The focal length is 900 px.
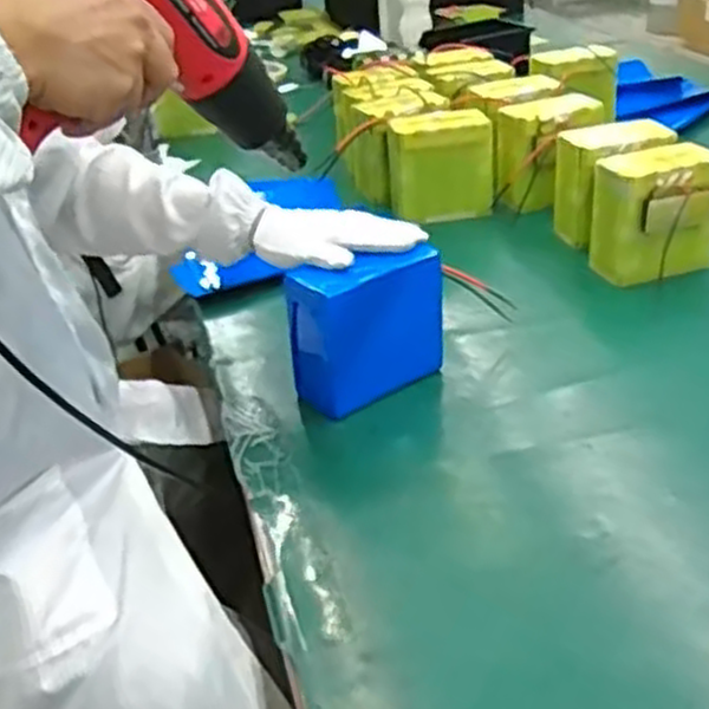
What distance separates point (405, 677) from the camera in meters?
0.633

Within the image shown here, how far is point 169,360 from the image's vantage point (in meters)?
1.850

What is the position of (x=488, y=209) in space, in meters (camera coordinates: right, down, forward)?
(0.202, -0.218, 1.352)

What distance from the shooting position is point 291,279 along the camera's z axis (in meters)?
0.879

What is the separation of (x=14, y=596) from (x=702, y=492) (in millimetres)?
590

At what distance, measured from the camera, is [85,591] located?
75.0cm

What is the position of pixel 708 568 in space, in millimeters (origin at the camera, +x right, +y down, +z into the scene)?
(281, 170, 721)

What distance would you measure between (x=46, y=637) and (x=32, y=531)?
8.6 cm

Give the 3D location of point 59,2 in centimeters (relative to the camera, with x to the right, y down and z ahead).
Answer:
(-15.9, -19.0, 48.2)

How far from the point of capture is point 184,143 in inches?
71.21

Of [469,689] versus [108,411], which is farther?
[108,411]

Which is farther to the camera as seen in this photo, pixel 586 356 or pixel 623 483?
pixel 586 356

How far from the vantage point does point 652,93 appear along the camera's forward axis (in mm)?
1868

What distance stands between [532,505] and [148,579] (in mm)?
331

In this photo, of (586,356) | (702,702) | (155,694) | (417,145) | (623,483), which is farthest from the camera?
(417,145)

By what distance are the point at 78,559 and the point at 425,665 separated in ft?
0.996

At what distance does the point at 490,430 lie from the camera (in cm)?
89.8

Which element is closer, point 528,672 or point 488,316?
point 528,672

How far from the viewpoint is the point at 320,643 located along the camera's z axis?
0.650 m

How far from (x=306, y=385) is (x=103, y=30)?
498mm

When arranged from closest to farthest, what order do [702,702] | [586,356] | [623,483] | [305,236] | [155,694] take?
[702,702], [155,694], [623,483], [305,236], [586,356]

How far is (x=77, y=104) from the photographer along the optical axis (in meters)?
0.511

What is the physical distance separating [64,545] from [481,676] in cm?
35.3
